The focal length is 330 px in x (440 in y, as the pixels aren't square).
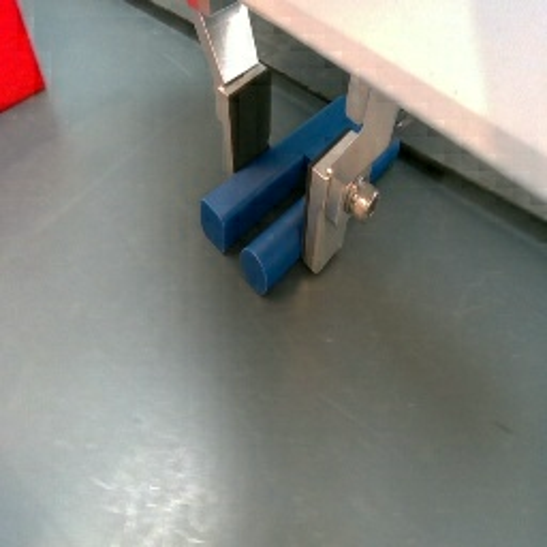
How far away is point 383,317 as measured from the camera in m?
0.132

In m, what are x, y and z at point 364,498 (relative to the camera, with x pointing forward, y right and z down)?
(0.100, 0.029, 0.051)

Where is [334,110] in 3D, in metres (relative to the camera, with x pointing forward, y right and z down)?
(0.174, 0.035, -0.064)

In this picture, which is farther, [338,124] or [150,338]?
[338,124]

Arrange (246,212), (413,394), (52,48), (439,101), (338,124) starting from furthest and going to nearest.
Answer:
(52,48) > (338,124) > (246,212) > (413,394) > (439,101)

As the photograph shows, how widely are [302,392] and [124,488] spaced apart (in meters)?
0.059

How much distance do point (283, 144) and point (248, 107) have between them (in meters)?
0.027

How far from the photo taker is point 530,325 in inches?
5.38

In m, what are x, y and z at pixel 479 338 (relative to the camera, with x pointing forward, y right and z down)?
(0.131, 0.084, 0.019)

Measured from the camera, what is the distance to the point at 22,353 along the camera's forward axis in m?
0.112

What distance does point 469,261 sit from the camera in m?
0.151

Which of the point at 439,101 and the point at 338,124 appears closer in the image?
the point at 439,101

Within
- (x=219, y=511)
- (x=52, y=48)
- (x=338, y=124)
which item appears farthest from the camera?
(x=52, y=48)

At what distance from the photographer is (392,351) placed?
0.125 meters

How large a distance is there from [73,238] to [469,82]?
5.55 inches

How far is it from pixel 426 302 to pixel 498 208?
0.218ft

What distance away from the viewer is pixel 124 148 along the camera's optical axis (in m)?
0.167

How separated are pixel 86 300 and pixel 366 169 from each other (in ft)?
0.351

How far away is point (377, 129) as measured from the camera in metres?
0.100

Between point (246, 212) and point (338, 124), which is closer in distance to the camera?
point (246, 212)

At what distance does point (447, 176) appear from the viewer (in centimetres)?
17.4

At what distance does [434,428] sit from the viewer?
4.42 inches
